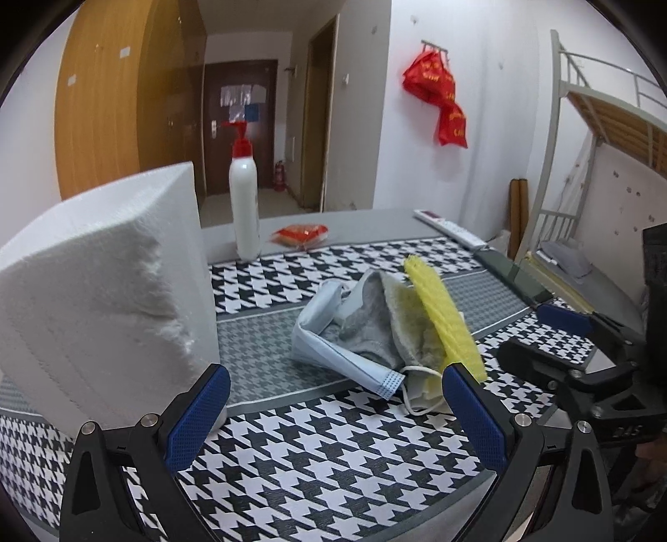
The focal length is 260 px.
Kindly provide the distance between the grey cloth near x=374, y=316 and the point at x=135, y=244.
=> 0.18 m
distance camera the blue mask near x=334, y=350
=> 0.18 m
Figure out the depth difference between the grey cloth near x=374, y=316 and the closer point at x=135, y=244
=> 0.14 m
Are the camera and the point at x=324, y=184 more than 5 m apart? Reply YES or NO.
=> NO
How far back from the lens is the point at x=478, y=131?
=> 1.32 m
